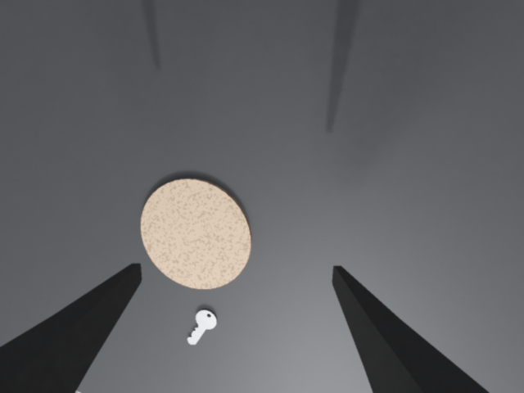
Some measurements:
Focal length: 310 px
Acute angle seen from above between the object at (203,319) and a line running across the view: 50 degrees
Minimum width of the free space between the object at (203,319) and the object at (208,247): 21 mm
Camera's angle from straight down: 20 degrees
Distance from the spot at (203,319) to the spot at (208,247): 69 mm
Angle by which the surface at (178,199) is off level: 0 degrees
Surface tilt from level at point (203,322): 1 degree
